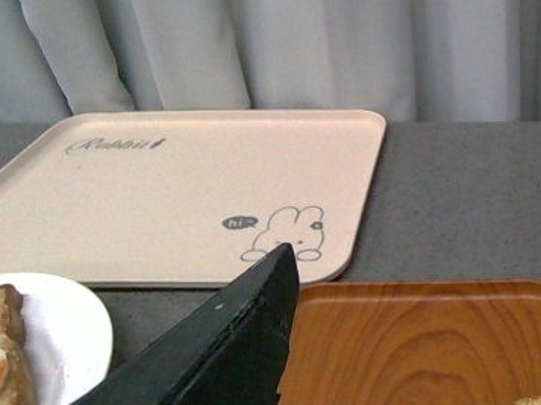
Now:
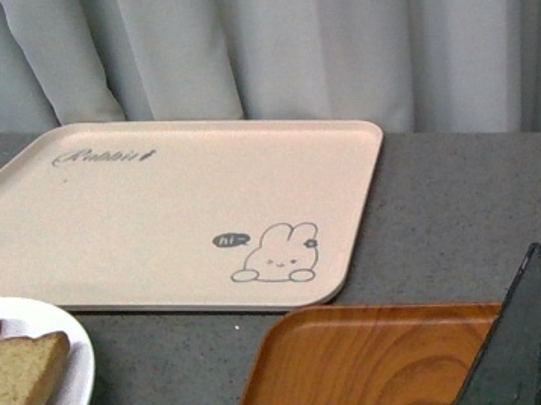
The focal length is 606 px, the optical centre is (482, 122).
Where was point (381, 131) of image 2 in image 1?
[384, 120]
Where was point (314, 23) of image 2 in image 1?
[319, 15]
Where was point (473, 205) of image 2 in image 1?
[474, 190]
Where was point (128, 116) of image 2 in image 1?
[138, 106]
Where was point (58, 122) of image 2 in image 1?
[70, 111]
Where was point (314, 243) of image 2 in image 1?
[320, 225]
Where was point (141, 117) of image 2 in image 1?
[151, 107]
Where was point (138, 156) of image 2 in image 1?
[149, 145]
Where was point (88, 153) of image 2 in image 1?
[100, 142]
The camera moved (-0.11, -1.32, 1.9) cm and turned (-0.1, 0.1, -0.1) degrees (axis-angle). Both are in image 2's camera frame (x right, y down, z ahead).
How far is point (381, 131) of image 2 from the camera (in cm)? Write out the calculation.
Same point in image 1: (384, 120)
Lens distortion: small
With the camera's turn undone = (384, 120) rotated by (0.1, -0.1, 0.1) degrees = (383, 119)
Parallax in y = 119 - 131 = -12 px
Pixels from centre = 119 - 122 = -3 px
Depth = (focal length · move down - pixels from centre · move ahead) / parallax = (606 · (-1.32) - (-3) · 1.9) / (-12) = (-799.92 - (-5.7)) / (-12) = -794.22 / (-12) = 66.2 cm
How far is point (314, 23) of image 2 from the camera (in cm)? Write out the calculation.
Same point in image 1: (319, 15)
Lens distortion: small
With the camera's turn undone = (319, 15) rotated by (0.1, -0.1, 0.1) degrees = (318, 14)
Parallax in y = 14 - 23 = -9 px, too small to triangulate
Estimated depth ≈ 61.3 cm
